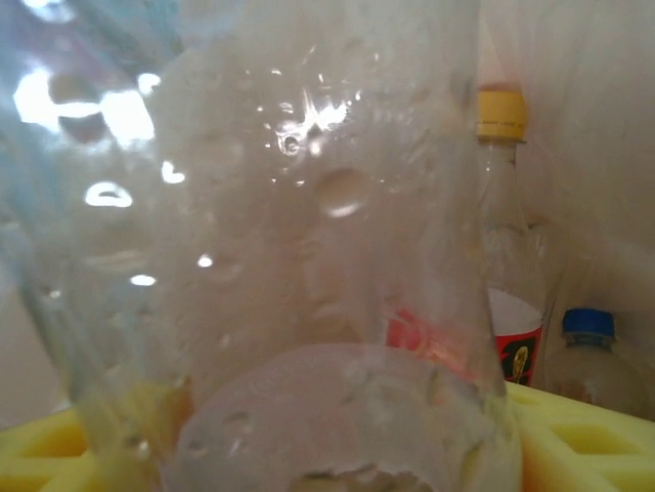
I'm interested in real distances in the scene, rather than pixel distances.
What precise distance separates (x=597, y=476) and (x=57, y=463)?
0.08 meters

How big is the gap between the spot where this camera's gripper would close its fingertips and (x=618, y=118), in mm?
147

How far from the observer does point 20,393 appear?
0.18 m

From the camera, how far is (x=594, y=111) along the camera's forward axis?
0.494ft

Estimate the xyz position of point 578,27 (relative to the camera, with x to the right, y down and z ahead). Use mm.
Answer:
(86, -74, 134)

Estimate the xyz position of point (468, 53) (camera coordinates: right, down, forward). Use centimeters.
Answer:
(5.8, -7.7, 15.8)

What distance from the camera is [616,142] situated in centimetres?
15.6

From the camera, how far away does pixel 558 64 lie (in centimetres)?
14.6

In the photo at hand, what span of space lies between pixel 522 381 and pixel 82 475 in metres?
0.16

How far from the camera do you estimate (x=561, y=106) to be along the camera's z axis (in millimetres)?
156

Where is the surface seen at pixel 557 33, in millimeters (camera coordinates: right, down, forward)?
(82, -75, 139)

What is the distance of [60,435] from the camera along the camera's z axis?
7.0 centimetres

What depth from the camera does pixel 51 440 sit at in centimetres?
6.8

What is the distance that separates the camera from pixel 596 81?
14.3cm

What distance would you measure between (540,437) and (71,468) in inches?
2.83

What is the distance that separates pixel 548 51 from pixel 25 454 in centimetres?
18.5

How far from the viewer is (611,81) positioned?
140 mm

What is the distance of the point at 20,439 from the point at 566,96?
0.19 m
